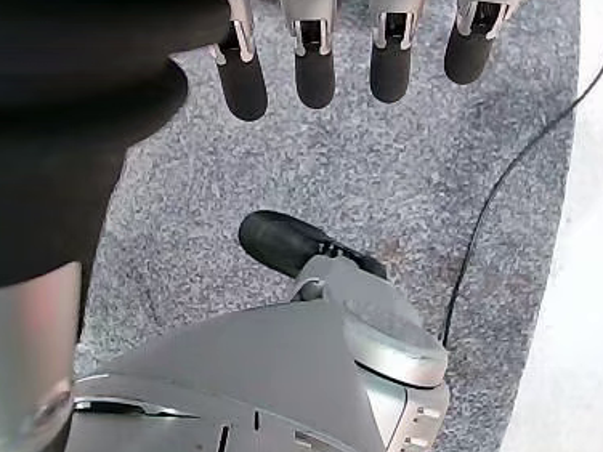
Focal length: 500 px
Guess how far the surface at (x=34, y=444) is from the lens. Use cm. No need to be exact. approx. 9 centimetres
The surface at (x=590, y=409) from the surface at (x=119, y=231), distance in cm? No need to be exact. approx. 63 centimetres
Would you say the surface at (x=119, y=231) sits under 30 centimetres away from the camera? no
